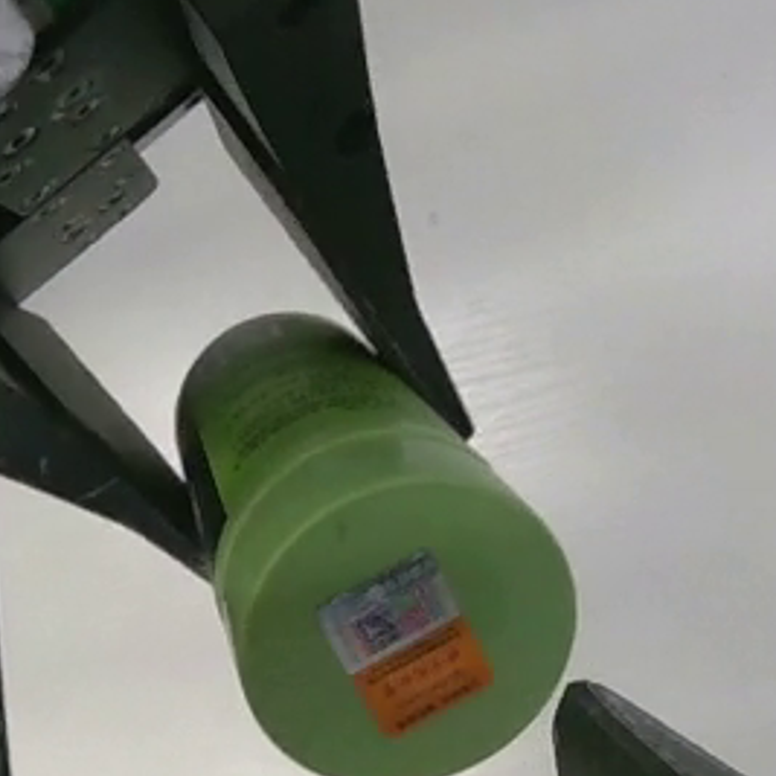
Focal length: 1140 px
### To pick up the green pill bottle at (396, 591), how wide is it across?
1.8 inches

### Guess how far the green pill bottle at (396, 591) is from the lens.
6.2 inches

